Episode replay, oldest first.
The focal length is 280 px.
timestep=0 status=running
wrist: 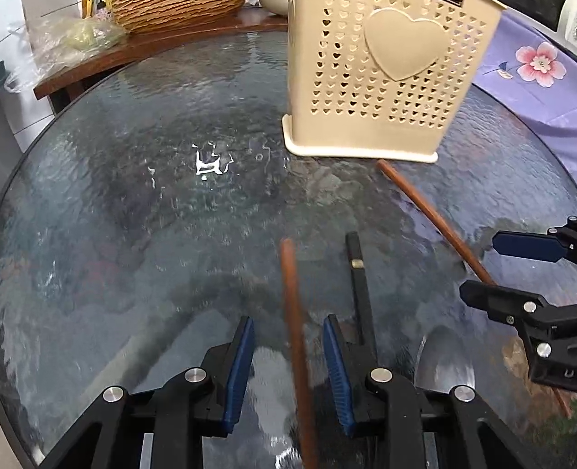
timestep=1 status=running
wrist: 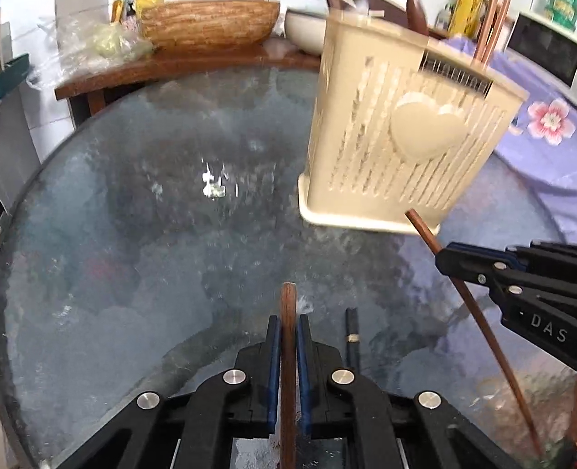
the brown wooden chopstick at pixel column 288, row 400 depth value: 11 centimetres
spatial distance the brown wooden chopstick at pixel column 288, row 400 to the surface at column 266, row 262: 10 centimetres
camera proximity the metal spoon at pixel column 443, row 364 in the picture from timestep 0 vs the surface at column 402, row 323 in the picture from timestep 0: the metal spoon at pixel column 443, row 364 in the picture from timestep 0
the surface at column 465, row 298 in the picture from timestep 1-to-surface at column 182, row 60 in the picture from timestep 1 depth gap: 36 centimetres
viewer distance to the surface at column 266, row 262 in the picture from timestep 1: 20 centimetres
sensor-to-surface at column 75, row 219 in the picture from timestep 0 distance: 16 centimetres
